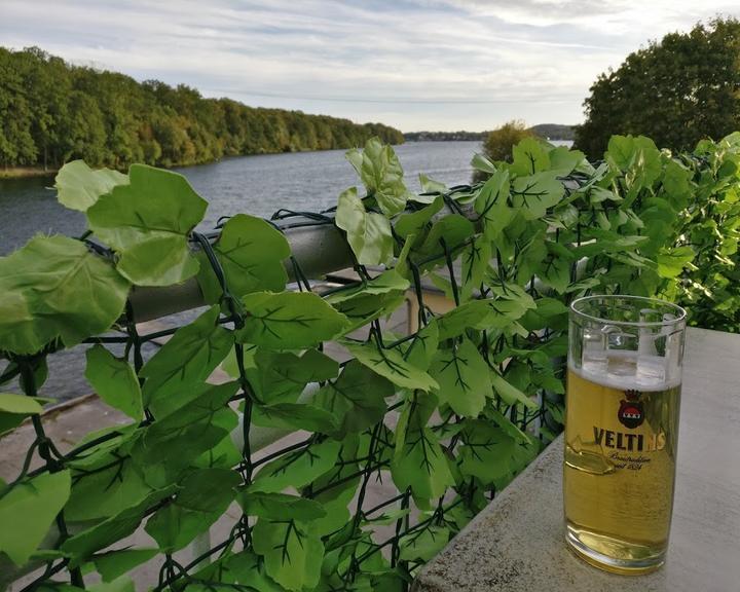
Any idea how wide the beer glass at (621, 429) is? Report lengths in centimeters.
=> 6.4 cm
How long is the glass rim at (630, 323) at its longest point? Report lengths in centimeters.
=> 7.0 cm
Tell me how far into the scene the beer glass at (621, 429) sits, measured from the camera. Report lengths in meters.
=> 0.557 m
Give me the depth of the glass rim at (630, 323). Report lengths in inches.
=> 22.2 in
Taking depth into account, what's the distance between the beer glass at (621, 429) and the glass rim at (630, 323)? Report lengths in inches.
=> 2.4 in
